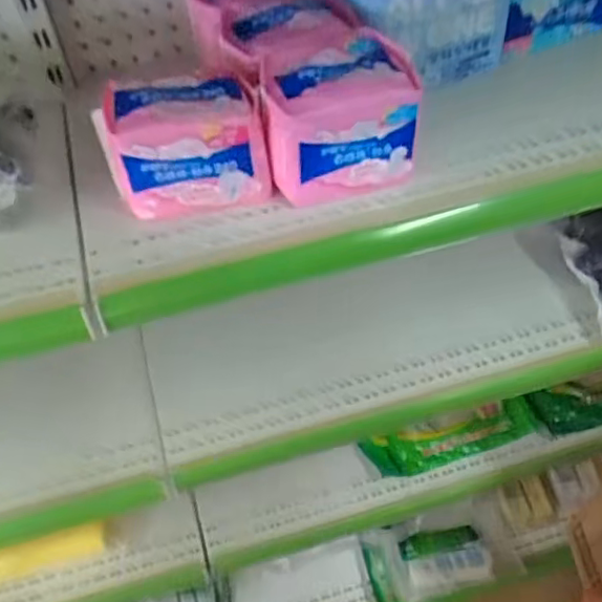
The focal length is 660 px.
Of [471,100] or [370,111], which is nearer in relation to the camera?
[370,111]

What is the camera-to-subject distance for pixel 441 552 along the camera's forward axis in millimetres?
1328

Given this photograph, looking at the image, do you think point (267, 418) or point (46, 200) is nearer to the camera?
point (46, 200)

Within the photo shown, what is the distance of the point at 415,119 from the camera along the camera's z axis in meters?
0.53

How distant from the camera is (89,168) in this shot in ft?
2.18

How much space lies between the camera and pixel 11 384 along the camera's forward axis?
76.4cm

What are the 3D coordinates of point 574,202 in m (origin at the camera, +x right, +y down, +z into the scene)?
(0.245, -0.088, 0.598)

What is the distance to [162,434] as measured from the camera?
782mm

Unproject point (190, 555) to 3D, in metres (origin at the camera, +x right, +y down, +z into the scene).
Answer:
(-0.174, 0.399, 1.010)

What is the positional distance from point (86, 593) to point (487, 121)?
2.794 ft

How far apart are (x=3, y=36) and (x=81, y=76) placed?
85 millimetres

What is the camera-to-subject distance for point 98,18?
69.3 cm

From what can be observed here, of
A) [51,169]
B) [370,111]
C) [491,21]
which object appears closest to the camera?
[370,111]

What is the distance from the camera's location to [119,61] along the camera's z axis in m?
0.74

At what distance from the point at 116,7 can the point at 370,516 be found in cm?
79.8

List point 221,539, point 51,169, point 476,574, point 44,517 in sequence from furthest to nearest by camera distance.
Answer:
point 476,574, point 221,539, point 44,517, point 51,169

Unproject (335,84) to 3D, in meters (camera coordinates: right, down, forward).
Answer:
(0.026, -0.168, 0.520)

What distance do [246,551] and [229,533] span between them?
78 millimetres

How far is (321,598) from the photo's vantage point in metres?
1.32

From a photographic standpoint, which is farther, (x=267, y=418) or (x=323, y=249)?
(x=267, y=418)

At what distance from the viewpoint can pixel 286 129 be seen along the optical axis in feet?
1.69

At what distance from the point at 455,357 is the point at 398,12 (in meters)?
0.44

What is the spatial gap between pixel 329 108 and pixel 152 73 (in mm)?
380
